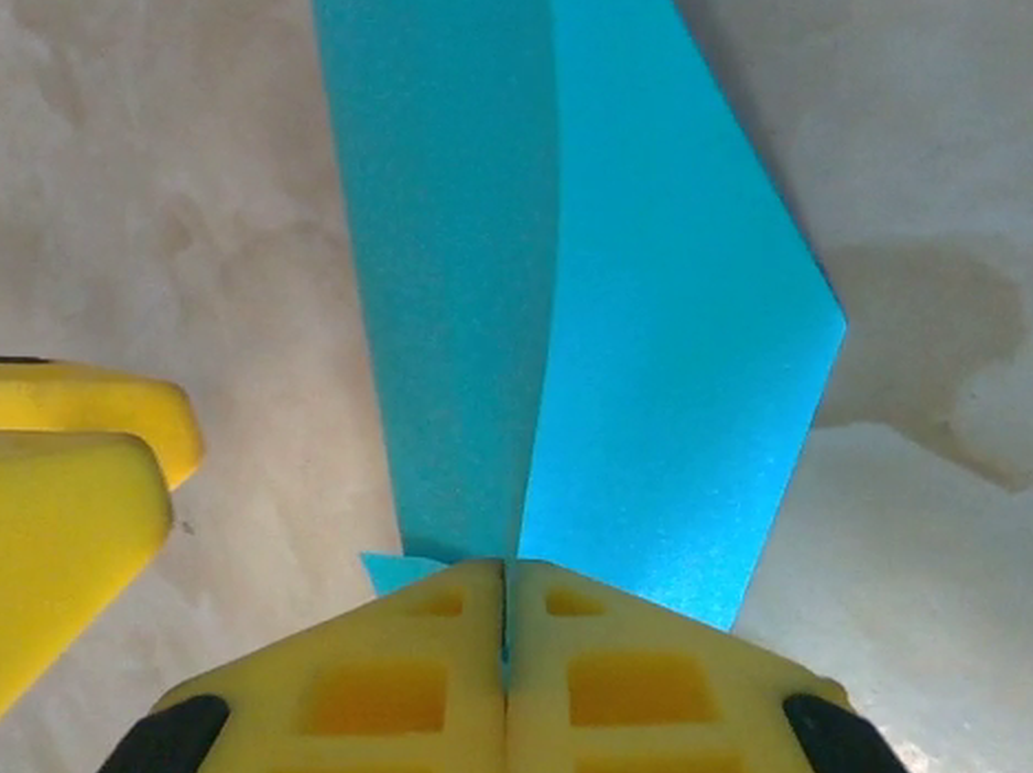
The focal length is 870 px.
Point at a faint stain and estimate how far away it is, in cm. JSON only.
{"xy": [934, 313], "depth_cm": 10.5}
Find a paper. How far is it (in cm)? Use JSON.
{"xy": [602, 318], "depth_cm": 12.4}
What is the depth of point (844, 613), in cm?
11.3
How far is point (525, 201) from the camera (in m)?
0.131
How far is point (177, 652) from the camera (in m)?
0.206
